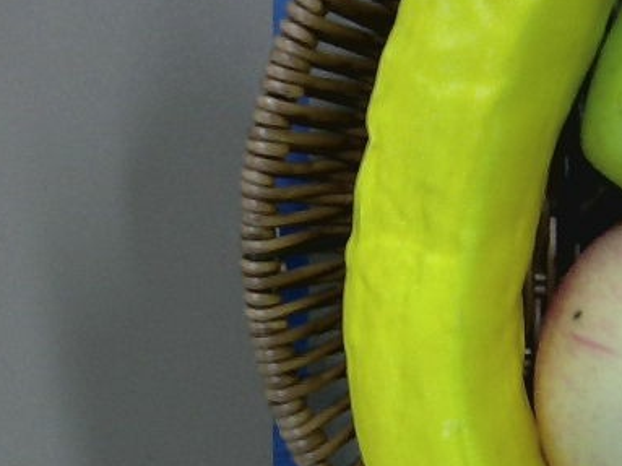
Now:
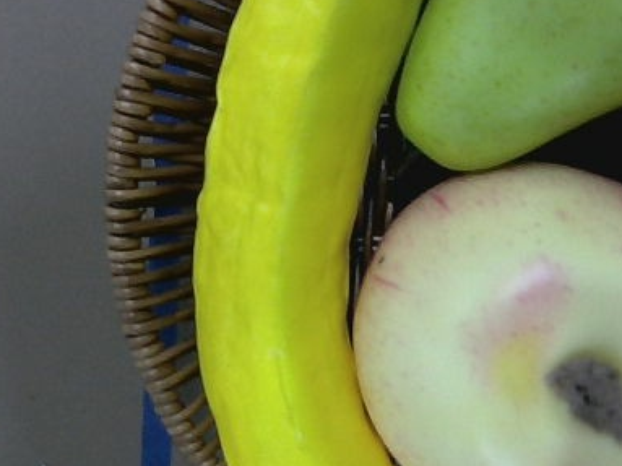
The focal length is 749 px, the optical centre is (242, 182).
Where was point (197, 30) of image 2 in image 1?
[335, 55]
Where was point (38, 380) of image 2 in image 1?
[155, 440]
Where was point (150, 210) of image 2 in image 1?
[288, 260]
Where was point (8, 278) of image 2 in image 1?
[120, 331]
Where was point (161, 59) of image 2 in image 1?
[299, 91]
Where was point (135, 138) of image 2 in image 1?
[272, 182]
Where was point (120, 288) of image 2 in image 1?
[262, 350]
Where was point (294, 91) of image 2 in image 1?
[472, 125]
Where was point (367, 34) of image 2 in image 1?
[561, 54]
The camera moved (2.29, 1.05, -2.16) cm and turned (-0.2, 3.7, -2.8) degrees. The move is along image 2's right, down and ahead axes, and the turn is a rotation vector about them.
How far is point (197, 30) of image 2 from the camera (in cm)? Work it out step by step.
In image 1: (335, 55)
Lens distortion: small
Without the rotation = (335, 55) rotated by (0.2, -3.7, 2.8) degrees = (292, 57)
Shift in x = 292 - 197 = 95 px
Pixels from centre = 292 - 242 = 50 px
Depth = (focal length * move right - pixels from centre * move ahead) / shift = (749 * 2.29 - 50 * (-2.16)) / 95 = (1715.21 - (-108)) / 95 = 1823.21 / 95 = 19.2 cm
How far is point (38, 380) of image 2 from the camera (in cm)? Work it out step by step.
In image 1: (155, 440)
Lens distortion: small
Without the rotation = (155, 440) rotated by (0.2, -3.7, 2.8) degrees = (93, 434)
Shift in x = 93 - 38 = 55 px
Pixels from centre = 93 - 242 = -149 px
Depth = (focal length * move right - pixels from centre * move ahead) / shift = (749 * 2.29 - (-149) * (-2.16)) / 55 = (1715.21 - 321.84) / 55 = 1393.37 / 55 = 25.3 cm
